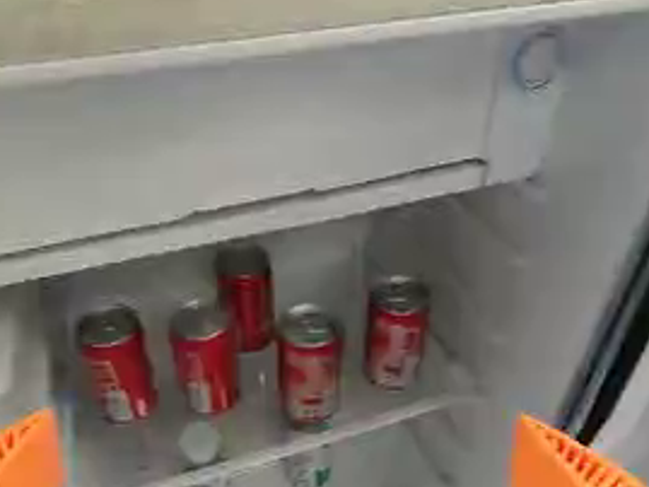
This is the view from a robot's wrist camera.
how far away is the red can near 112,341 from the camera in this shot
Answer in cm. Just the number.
49
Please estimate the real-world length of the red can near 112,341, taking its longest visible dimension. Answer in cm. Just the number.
11
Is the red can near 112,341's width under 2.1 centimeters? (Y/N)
N
